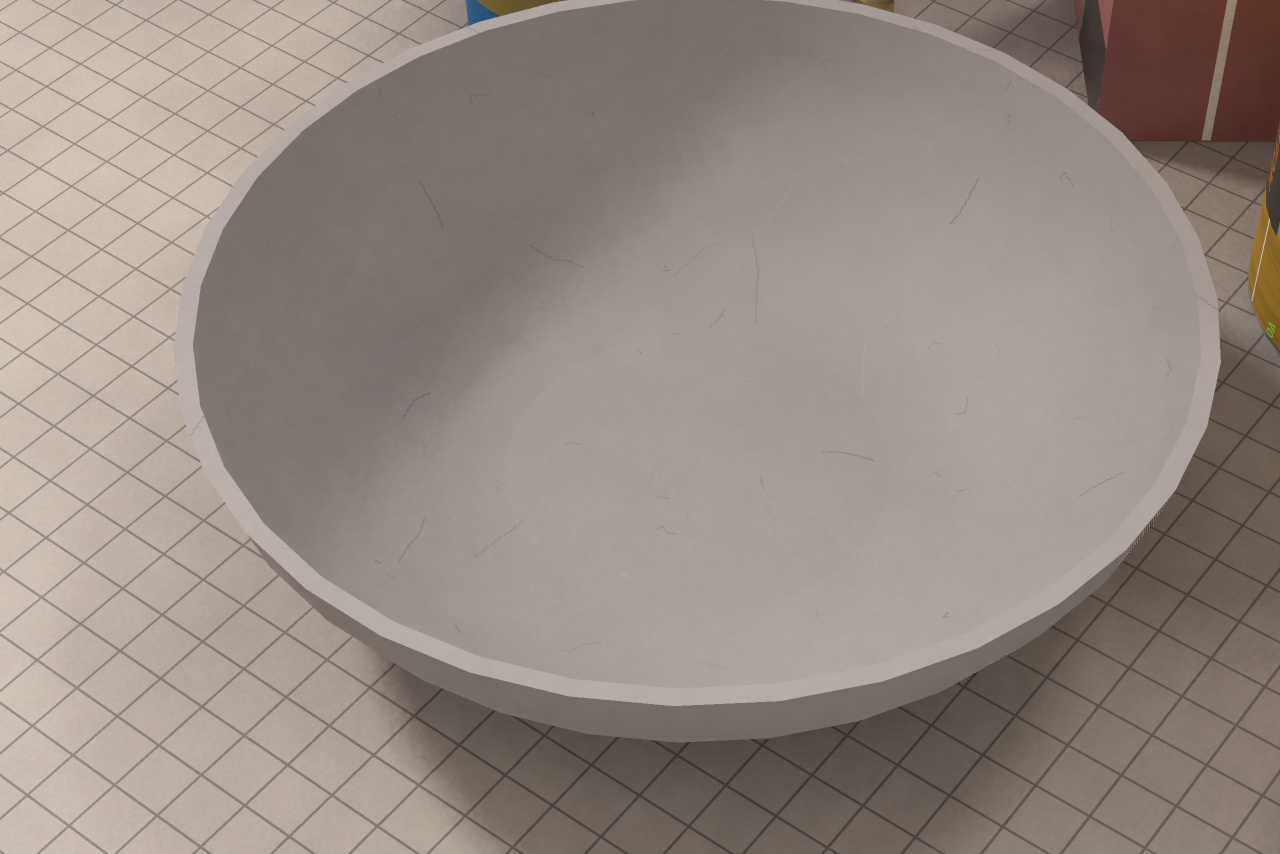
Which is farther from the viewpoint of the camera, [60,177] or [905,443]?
[60,177]

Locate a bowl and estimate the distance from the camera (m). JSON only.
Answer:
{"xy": [697, 361], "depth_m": 0.418}

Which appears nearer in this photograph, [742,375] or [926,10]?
[742,375]

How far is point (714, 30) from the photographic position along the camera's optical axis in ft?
1.409

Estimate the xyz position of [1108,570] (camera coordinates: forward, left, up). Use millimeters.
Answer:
(334, -67, -20)

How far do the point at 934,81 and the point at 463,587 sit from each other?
126 millimetres

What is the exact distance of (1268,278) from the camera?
41.3cm

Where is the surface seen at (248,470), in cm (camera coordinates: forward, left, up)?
(36.5, 6.1, -0.7)

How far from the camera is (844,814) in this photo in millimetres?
355

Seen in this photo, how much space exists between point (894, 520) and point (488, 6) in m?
0.150

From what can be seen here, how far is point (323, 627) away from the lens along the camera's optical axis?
383 mm

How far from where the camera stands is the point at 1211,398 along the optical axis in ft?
1.154

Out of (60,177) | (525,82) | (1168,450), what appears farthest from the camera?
(60,177)

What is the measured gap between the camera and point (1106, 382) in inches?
15.21

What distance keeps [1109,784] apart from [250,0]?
0.852ft

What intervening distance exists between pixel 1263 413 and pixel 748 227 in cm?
9.8

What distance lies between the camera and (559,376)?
41.6cm

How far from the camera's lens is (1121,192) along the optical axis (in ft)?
1.290
